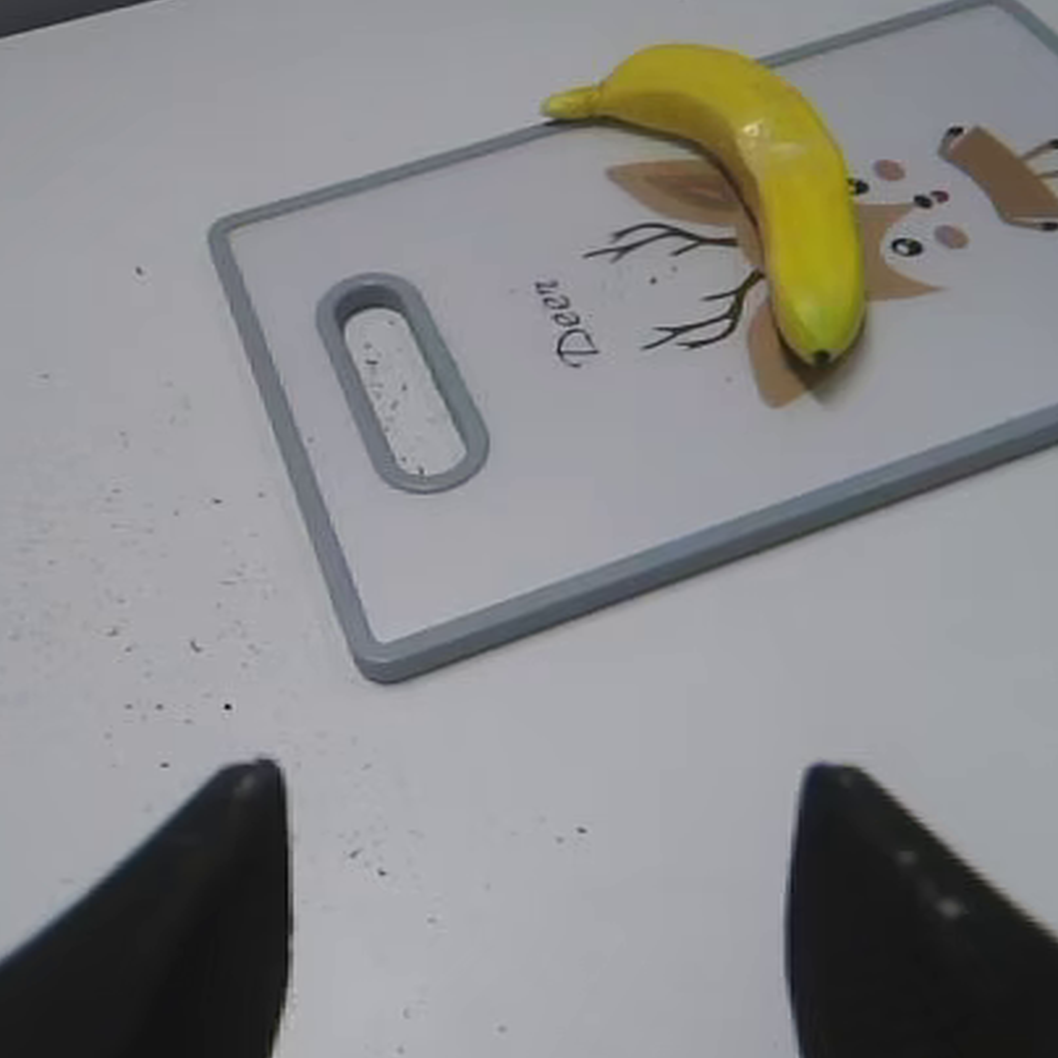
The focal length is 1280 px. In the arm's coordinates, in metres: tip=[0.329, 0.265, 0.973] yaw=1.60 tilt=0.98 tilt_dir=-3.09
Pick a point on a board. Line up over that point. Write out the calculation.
Board: at (535, 491)
Spot straight below the gripper: below the picture
Gap right in the picture ≈ -0.003 m
Gap up in the picture ≈ 0.206 m
Picture right, in the arm's axes = (cos(yaw), sin(yaw)) = (cos(1.60), sin(1.60)) = (-0.029, 1.000)
Picture up, in the arm's axes = (-sin(yaw), cos(yaw)) = (-1.000, -0.029)
Move = gap right × picture right + gap up × picture up = -0.003 × (-0.029, 1.000) + 0.206 × (-1.000, -0.029) = (-0.206, -0.009) m
Target = tip + move = (0.329, 0.265) + (-0.206, -0.009) = (0.123, 0.256) m
Distance to move = √((-0.206)² + (-0.009)²) = 0.206 m
Lined up before moving (within 0.02 m)? 0.206 ≥ 0.02, so no
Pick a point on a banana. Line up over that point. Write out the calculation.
Banana: at (758, 150)
Spot straight below the gripper: below the picture
Gap right in the picture ≈ 0.075 m
Gap up in the picture ≈ 0.329 m
Picture right, in the arm's axes = (cos(yaw), sin(yaw)) = (cos(1.60), sin(1.60)) = (-0.029, 1.000)
Picture up, in the arm's axes = (-sin(yaw), cos(yaw)) = (-1.000, -0.029)
Move = gap right × picture right + gap up × picture up = 0.075 × (-0.029, 1.000) + 0.329 × (-1.000, -0.029) = (-0.331, 0.065) m
Target = tip + move = (0.329, 0.265) + (-0.331, 0.065) = (-0.002, 0.330) m
Distance to move = √((-0.331)² + 0.065²) = 0.337 m
Lined up before moving (within 0.02 m)? 0.337 ≥ 0.02, so no
